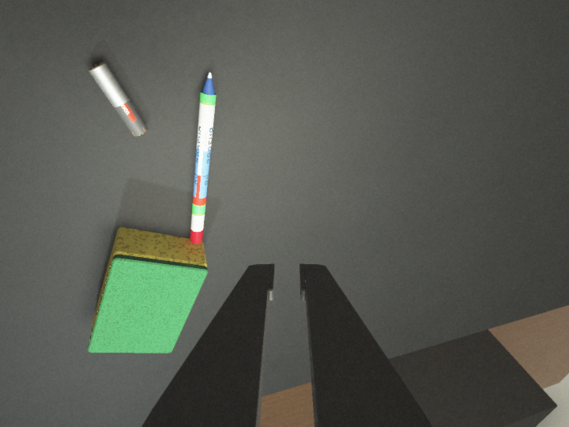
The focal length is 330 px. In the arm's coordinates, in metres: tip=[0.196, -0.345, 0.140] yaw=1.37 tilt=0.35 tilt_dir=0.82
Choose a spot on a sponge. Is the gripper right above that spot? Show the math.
Sponge: at (147, 292)
Where the gripper would land: (226, 126)
Offset right in the image ~ -0.079 m
Offset up in the image ~ -0.108 m
Image right, in the arm's axes = (cos(yaw), sin(yaw)) = (cos(1.37), sin(1.37)) = (0.199, 0.980)
Image up, in the arm's axes = (-sin(yaw), cos(yaw)) = (-0.980, 0.199)
Move = offset right * image right + offset up * image up = -0.079 * (0.199, 0.980) + (-0.108) * (-0.980, 0.199) = (0.090, -0.099) m
Target = tip + move = (0.196, -0.345) + (0.090, -0.099) = (0.286, -0.444) m
Distance to move = sqrt(0.090**2 + (-0.099)**2) = 0.134 m
Lined up (within 0.02 m)? 0.134 >= 0.02, so no
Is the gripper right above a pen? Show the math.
Pen: at (202, 159)
Where the gripper would land: (226, 126)
Offset right in the image ~ -0.021 m
Offset up in the image ~ -0.018 m
Image right, in the arm's axes = (cos(yaw), sin(yaw)) = (cos(1.37), sin(1.37)) = (0.199, 0.980)
Image up, in the arm's axes = (-sin(yaw), cos(yaw)) = (-0.980, 0.199)
Move = offset right * image right + offset up * image up = -0.021 * (0.199, 0.980) + (-0.018) * (-0.980, 0.199) = (0.013, -0.024) m
Target = tip + move = (0.196, -0.345) + (0.013, -0.024) = (0.209, -0.369) m
Distance to move = sqrt(0.013**2 + (-0.024)**2) = 0.027 m
Lined up (within 0.02 m)? 0.027 >= 0.02, so no
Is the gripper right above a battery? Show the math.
Battery: at (118, 98)
Where the gripper would land: (226, 126)
Offset right in the image ~ -0.063 m
Offset up in the image ~ 0.030 m
Image right, in the arm's axes = (cos(yaw), sin(yaw)) = (cos(1.37), sin(1.37)) = (0.199, 0.980)
Image up, in the arm's axes = (-sin(yaw), cos(yaw)) = (-0.980, 0.199)
Move = offset right * image right + offset up * image up = -0.063 * (0.199, 0.980) + 0.030 * (-0.980, 0.199) = (-0.042, -0.056) m
Target = tip + move = (0.196, -0.345) + (-0.042, -0.056) = (0.154, -0.401) m
Distance to move = sqrt((-0.042)**2 + (-0.056)**2) = 0.070 m
Lined up (within 0.02 m)? 0.070 >= 0.02, so no
